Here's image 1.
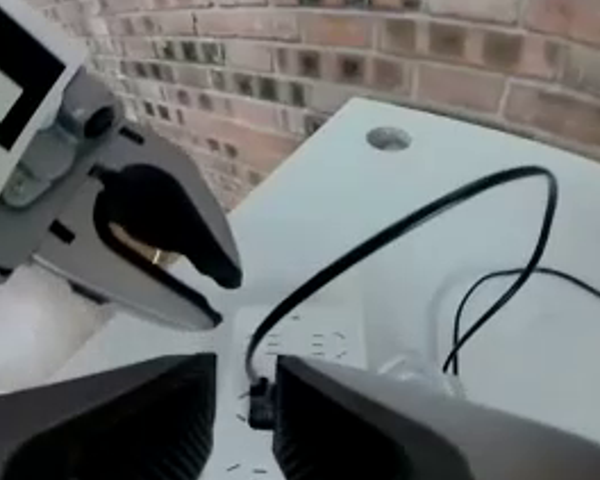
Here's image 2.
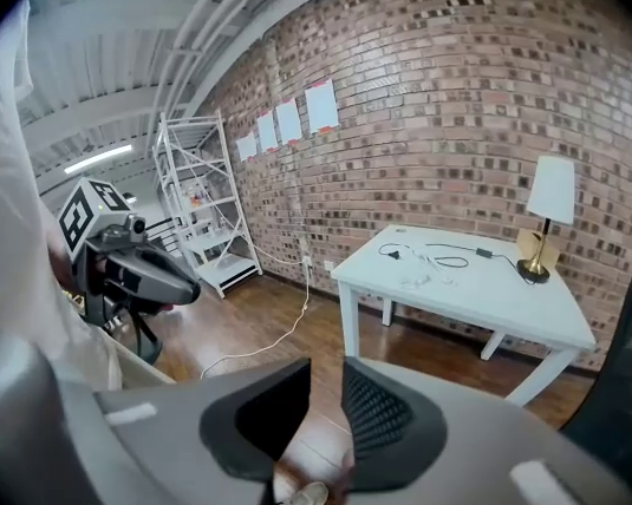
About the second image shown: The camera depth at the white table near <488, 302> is 32.1 centimeters.
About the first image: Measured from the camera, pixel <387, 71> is 45.6 centimeters away.
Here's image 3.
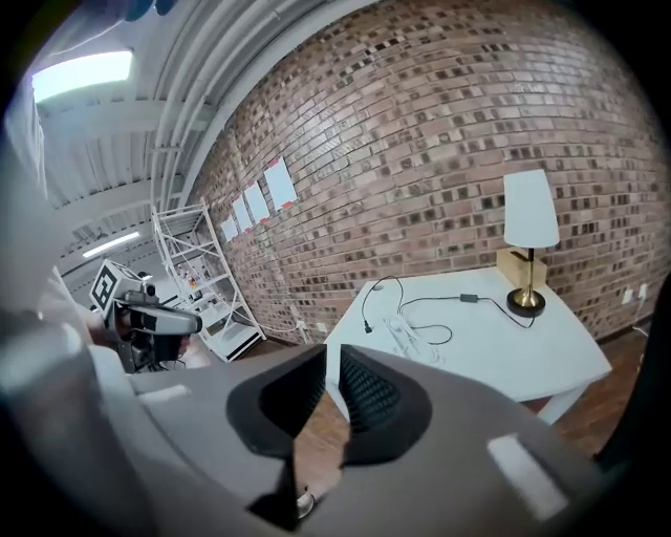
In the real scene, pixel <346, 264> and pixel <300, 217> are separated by 41.8 centimeters, point to point.
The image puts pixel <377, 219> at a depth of 75.0 centimeters.
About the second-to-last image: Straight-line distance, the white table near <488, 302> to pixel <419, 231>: 55.5 centimeters.
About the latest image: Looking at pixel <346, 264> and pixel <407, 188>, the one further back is pixel <346, 264>.
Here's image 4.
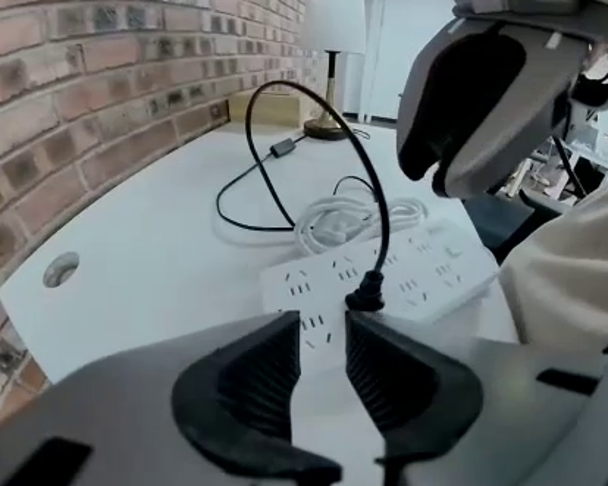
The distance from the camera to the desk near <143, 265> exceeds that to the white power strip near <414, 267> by 2.9 centimeters.
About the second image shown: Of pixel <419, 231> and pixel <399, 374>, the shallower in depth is pixel <399, 374>.
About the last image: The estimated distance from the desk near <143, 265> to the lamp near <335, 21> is 54.3 centimeters.
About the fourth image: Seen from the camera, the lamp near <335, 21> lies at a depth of 31.4 centimeters.
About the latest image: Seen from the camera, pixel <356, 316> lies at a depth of 11.2 centimeters.
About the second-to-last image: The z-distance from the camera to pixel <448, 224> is 60.2 centimeters.
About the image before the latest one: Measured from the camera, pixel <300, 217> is 96.7 centimeters away.
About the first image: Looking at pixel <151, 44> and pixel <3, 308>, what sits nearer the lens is pixel <151, 44>.
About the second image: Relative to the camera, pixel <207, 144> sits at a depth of 203.3 centimeters.
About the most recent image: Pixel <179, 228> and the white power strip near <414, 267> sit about 27.6 centimeters from each other.
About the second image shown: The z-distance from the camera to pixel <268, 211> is 168.7 centimeters.
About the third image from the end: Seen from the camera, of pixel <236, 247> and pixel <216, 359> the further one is pixel <236, 247>.
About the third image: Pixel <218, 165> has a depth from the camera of 119.4 centimeters.
